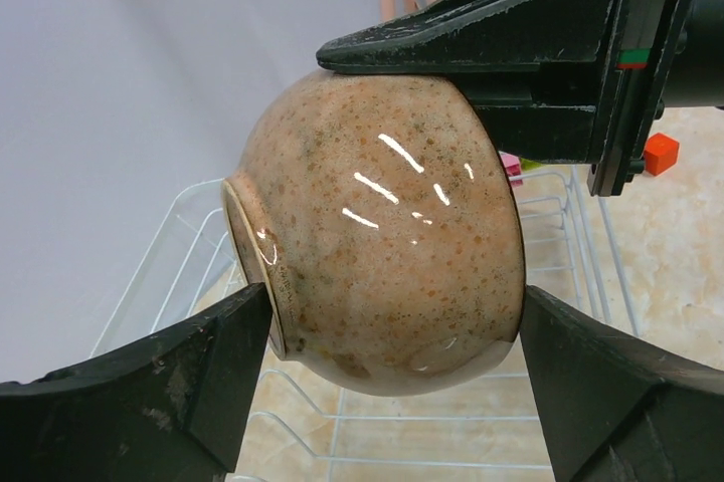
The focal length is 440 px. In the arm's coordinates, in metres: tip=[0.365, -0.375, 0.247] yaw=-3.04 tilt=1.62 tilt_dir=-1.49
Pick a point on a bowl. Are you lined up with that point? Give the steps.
Bowl: at (370, 208)
Where the gripper would land if lowered straight down: (391, 297)
Error right in the image ~ 0.011 m (measured in the arm's xy plane; from this camera angle, the point appears left of the landing spot)
Error up in the image ~ -0.003 m
Image right, in the arm's axes = (cos(yaw), sin(yaw)) = (cos(-3.04), sin(-3.04)) = (-0.995, -0.101)
Image up, in the arm's axes = (-sin(yaw), cos(yaw)) = (0.101, -0.995)
Move = error right * image right + error up * image up = 0.011 * (-0.995, -0.101) + (-0.003) * (0.101, -0.995) = (-0.011, 0.002) m
Target = tip + move = (0.365, -0.375) + (-0.011, 0.002) = (0.354, -0.373) m
Length of the move = sqrt((-0.011)**2 + 0.002**2) = 0.011 m
Lined up (within 0.02 m)? 0.011 < 0.02, so yes
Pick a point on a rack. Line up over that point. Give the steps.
Rack: at (326, 434)
Where the gripper would land if lowered straight down: (391, 297)
Error right in the image ~ -0.143 m
Error up in the image ~ 0.044 m (measured in the arm's xy plane; from this camera angle, the point appears below the landing spot)
Image right, in the arm's axes = (cos(yaw), sin(yaw)) = (cos(-3.04), sin(-3.04)) = (-0.995, -0.101)
Image up, in the arm's axes = (-sin(yaw), cos(yaw)) = (0.101, -0.995)
Move = error right * image right + error up * image up = -0.143 * (-0.995, -0.101) + 0.044 * (0.101, -0.995) = (0.147, -0.029) m
Target = tip + move = (0.365, -0.375) + (0.147, -0.029) = (0.512, -0.404) m
Length of the move = sqrt(0.147**2 + (-0.029)**2) = 0.150 m
Lined up already (within 0.02 m)? 0.150 >= 0.02, so no
